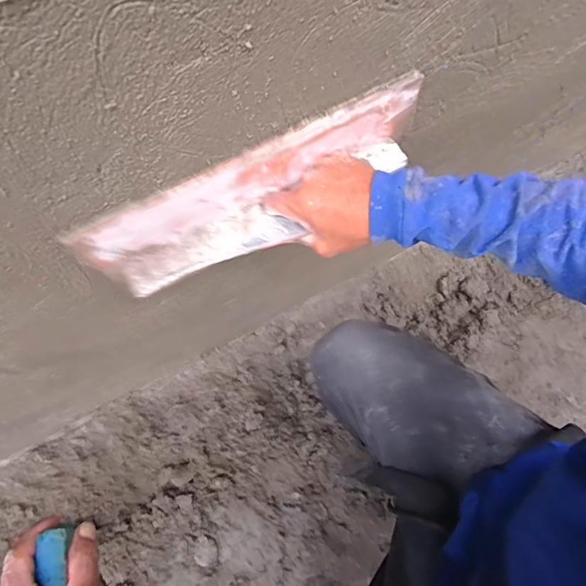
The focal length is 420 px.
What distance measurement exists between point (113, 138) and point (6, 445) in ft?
2.50

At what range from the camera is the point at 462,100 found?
472mm

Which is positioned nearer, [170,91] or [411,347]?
[170,91]

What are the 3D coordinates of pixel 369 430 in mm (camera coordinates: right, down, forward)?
(97, 174, 530)

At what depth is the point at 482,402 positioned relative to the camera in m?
0.52

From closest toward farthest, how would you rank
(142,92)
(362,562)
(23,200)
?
(142,92) → (23,200) → (362,562)

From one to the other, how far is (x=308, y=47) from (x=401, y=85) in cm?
11.7

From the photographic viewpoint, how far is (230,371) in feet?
2.97

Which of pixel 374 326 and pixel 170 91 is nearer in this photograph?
pixel 170 91

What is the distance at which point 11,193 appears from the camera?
0.877ft

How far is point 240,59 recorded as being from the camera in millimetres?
266

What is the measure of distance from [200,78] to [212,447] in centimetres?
71.3

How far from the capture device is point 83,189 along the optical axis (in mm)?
300

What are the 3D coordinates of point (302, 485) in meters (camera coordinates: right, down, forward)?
(0.018, 0.358, 0.780)

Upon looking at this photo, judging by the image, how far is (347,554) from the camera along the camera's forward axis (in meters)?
0.72

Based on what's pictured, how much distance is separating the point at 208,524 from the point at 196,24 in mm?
779

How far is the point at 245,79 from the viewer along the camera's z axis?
0.28 meters

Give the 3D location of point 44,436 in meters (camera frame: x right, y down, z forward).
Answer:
(-0.489, 0.282, 0.825)

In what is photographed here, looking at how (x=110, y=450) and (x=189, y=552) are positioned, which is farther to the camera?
(x=110, y=450)

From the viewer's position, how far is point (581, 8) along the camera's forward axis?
1.398ft

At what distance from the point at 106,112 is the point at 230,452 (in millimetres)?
699

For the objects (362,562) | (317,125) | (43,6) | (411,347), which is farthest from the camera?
(362,562)

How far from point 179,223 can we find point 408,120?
0.25 m
